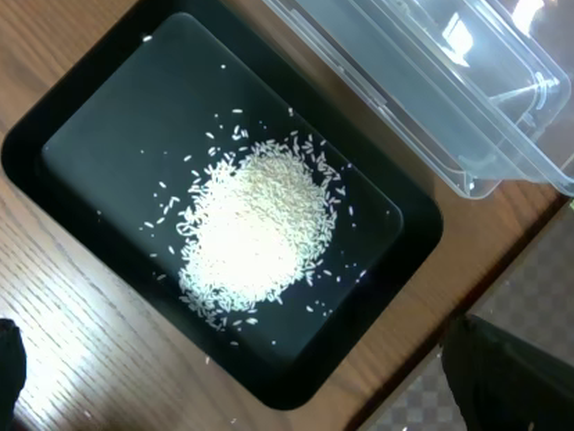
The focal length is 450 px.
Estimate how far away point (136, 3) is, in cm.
33.6
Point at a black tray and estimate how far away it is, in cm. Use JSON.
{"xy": [179, 68], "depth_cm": 34.8}
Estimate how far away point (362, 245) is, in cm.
35.7
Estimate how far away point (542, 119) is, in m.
0.360
